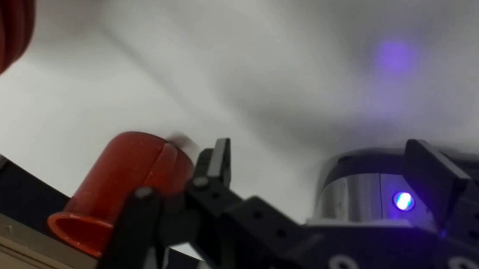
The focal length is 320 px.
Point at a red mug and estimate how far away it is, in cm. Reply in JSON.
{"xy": [126, 174], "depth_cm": 23.6}
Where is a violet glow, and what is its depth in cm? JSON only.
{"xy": [396, 57], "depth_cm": 16.4}
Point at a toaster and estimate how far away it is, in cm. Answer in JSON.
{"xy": [353, 196], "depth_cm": 18.9}
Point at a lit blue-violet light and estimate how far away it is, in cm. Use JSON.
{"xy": [403, 201], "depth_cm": 17.7}
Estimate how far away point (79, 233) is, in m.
0.26
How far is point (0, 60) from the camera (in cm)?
12.9
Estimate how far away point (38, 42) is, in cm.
21.5
